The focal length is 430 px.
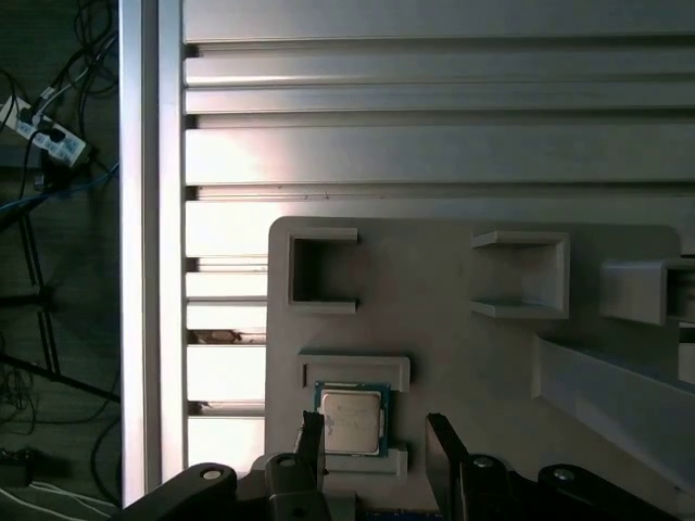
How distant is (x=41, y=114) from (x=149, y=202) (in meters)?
1.100

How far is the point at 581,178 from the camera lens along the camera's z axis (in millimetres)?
231

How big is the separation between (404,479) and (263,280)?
127mm

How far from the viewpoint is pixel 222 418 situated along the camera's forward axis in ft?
0.778

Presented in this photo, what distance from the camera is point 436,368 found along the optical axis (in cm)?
22.7

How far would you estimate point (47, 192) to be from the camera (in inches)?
39.83

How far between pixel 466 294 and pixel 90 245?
112.1cm

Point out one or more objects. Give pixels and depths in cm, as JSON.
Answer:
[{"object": "grey holder tray", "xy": [456, 359], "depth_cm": 22.7}, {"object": "table", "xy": [434, 142], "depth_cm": 23.3}, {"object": "cpu", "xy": [353, 421], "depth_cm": 21.4}]

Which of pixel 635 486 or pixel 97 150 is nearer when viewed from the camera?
pixel 635 486

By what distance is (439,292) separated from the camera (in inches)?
8.94

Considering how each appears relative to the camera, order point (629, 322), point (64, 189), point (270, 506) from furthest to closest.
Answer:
point (64, 189) → point (629, 322) → point (270, 506)

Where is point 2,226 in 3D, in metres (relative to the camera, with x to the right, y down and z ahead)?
(-0.753, -0.088, 0.927)

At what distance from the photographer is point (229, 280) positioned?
0.237 metres

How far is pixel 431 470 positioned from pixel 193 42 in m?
0.242

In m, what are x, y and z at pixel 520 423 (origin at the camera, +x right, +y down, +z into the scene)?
(0.092, 0.084, 0.227)

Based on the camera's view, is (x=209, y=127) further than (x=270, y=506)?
Yes

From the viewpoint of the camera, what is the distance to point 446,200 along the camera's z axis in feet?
0.765

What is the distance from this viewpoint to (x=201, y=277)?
0.238 meters
